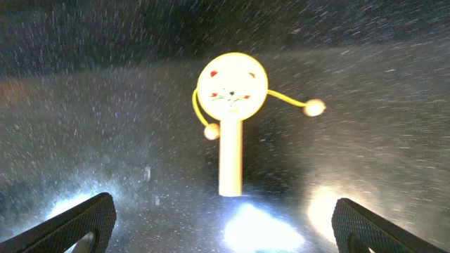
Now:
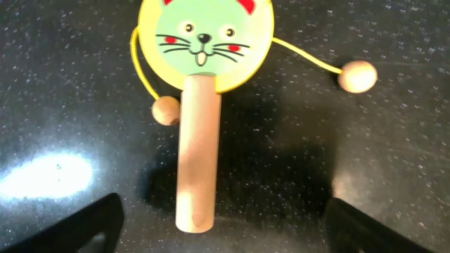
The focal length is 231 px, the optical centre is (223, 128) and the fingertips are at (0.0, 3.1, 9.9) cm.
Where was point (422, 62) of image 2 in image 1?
[351, 97]
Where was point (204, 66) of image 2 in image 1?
[232, 106]
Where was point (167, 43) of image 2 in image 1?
[213, 95]
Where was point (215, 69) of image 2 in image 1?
[238, 108]
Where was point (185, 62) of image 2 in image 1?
[223, 105]
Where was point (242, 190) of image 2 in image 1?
[257, 176]
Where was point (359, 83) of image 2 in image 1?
[315, 111]
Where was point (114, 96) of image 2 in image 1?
[181, 125]
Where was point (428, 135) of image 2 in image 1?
[361, 137]
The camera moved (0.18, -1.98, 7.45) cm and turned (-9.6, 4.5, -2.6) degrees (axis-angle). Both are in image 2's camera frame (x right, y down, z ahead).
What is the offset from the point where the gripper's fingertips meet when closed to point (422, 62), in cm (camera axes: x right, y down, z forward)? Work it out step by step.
In image 1: (351, 97)
Lens distortion: small
With the camera's turn undone = (351, 97) rotated by (9.6, -4.5, 2.6) degrees = (334, 64)
Disparity in x = 334 − 422 = -88 px
Pixels from centre = 334 − 223 = 111 px
Depth = (focal length × move right − pixels from centre × move ahead) ÷ disparity = (231 × 0.18 − 111 × 7.45) ÷ (-88) = (41.58 − 826.95) ÷ (-88) = -785.37 ÷ (-88) = 8.9 cm
Right of the camera = (x − centre x) × depth ÷ focal length = (422 − 223) × 8.9 ÷ 231 = 7.7 cm
Down from the camera = (y − centre y) × depth ÷ focal length = (62 − 128) × 8.9 ÷ 231 = -2.5 cm
From the fingertips = (right, down, depth) − fingertips = (7.7, -2.5, 8.9) − (0.0, 3.1, 9.9) = (7.7, -5.6, -1.0) cm
Between the fingers? no
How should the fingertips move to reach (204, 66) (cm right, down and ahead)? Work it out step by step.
In image 1: (232, 106)
Lens distortion: small, but the parallax is too slight for a reliable depth
Estimated depth ≈ 8.5 cm
Right of the camera = (x − centre x) × depth ÷ focal length = (204 − 223) × 8.5 ÷ 231 = -0.7 cm
Down from the camera = (y − centre y) × depth ÷ focal length = (66 − 128) × 8.5 ÷ 231 = -2.3 cm
From the fingertips = (right, down, depth) − fingertips = (-0.7, -2.3, 8.5) − (0.0, 3.1, 9.9) = (-0.7, -5.4, -1.4) cm
Between the fingers? no
